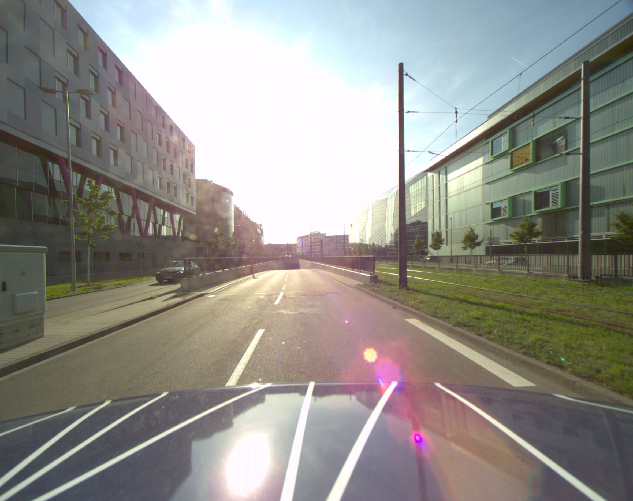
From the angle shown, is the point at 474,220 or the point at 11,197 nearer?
the point at 11,197

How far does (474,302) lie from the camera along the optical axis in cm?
749

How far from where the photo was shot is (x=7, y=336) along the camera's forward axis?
13.4 feet

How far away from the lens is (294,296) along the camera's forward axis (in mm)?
10621

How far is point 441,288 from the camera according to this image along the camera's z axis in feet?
36.4

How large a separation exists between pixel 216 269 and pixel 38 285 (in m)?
12.4

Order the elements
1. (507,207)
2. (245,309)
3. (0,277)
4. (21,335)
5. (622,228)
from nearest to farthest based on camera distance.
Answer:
(0,277)
(21,335)
(245,309)
(622,228)
(507,207)

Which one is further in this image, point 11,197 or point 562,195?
point 562,195

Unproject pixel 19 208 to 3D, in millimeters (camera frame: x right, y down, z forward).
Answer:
(-25900, -3597, 20925)

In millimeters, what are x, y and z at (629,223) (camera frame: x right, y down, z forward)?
(27466, -2256, 22028)

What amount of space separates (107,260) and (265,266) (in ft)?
71.4

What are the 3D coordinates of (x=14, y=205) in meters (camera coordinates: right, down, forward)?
(-25.93, -3.77, 20.66)

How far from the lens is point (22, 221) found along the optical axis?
20.1 meters

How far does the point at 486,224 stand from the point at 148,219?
57983 millimetres

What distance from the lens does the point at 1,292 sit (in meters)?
4.03

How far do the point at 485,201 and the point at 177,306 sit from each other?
52522mm

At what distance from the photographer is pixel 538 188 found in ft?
117

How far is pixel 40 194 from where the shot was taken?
23.8 metres

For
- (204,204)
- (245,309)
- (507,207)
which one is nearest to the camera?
(245,309)

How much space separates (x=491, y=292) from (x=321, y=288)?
7564mm

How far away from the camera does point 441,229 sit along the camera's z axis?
58.9 meters

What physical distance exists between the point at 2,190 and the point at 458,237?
6508cm

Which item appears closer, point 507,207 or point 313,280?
point 313,280
